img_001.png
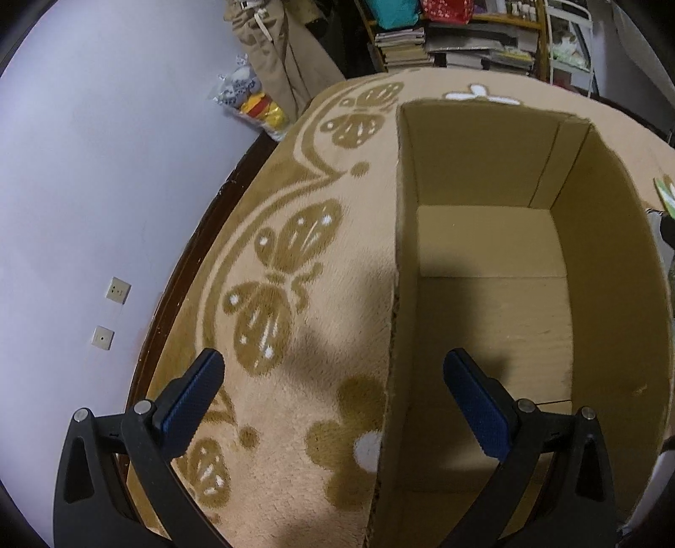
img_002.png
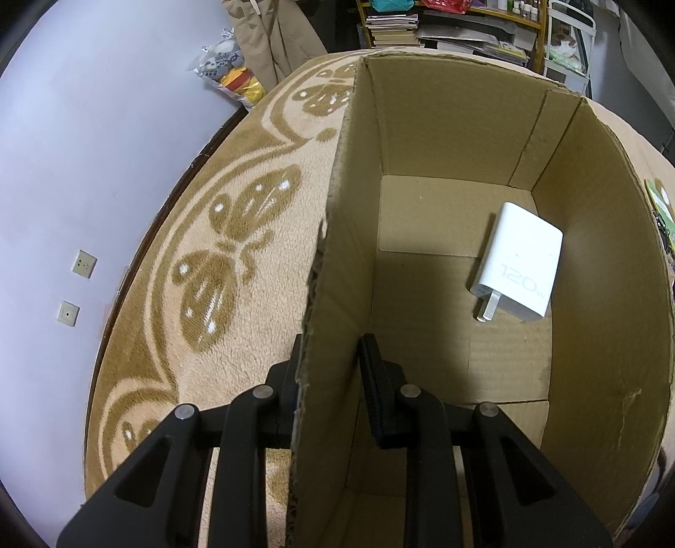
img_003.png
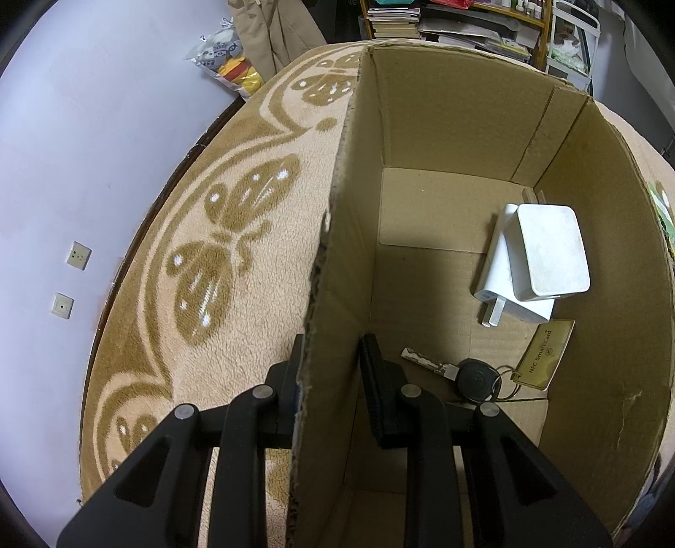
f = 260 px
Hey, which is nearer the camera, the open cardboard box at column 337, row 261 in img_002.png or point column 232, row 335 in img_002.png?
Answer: The open cardboard box at column 337, row 261 in img_002.png.
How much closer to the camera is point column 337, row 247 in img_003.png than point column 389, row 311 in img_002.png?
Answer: 9.1 cm.
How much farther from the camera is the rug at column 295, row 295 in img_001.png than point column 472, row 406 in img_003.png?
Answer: 12.0 cm.
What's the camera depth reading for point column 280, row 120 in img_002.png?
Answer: 29.6 cm.
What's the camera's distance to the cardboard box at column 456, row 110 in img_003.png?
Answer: 12.1 cm.
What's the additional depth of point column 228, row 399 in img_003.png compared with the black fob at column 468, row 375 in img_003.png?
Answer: 3.3 cm.
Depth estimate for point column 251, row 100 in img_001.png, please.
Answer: 83.4 cm.
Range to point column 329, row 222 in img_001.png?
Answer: 26.7 cm.
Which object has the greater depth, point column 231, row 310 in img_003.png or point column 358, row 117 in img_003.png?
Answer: Point column 231, row 310 in img_003.png.
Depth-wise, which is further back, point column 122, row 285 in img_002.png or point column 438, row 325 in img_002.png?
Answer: Point column 122, row 285 in img_002.png.
